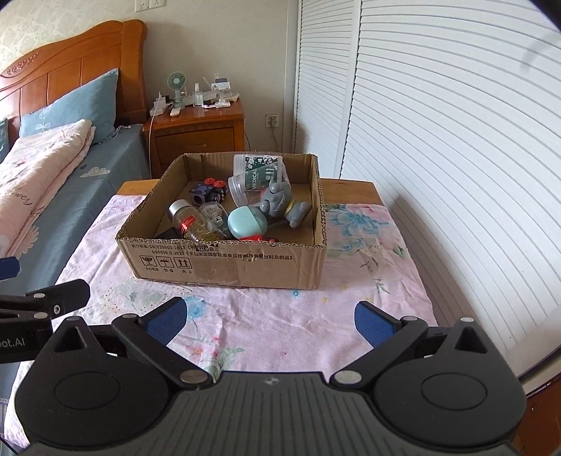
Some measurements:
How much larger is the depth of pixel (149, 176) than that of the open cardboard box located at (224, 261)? Roughly 86.3 cm
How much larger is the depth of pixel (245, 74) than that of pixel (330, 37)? Roughly 52.0 cm
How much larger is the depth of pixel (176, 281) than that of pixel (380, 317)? Roughly 22.1 cm
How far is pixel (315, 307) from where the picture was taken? Roughly 30.6 cm
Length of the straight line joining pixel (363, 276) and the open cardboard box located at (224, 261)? Roughly 18.5 cm
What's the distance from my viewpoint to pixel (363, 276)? Roughly 33.7 cm
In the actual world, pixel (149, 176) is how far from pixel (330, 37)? Roughly 102.5 cm
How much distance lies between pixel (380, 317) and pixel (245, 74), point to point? Roughly 154.5 cm
